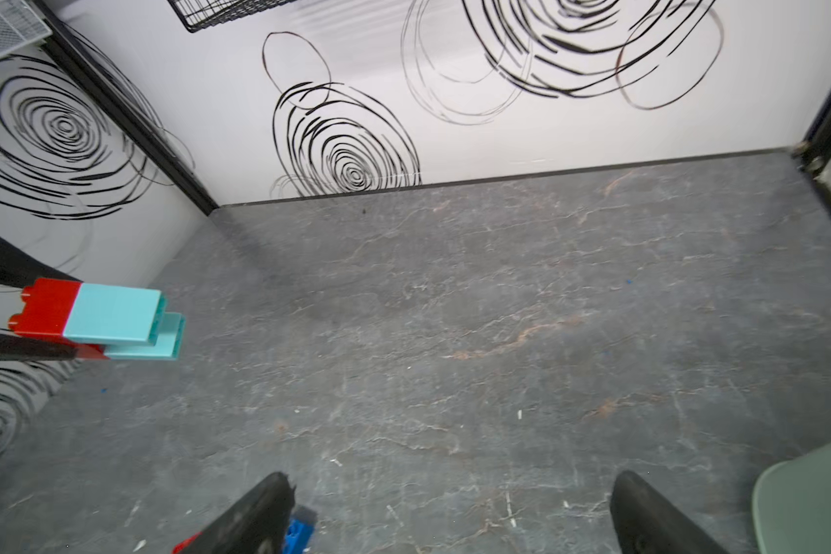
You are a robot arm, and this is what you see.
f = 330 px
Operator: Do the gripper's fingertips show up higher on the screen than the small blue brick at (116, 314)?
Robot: no
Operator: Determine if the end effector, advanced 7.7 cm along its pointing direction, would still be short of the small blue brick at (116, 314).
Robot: yes
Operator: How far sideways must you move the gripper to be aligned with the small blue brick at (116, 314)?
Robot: 8.1 in left
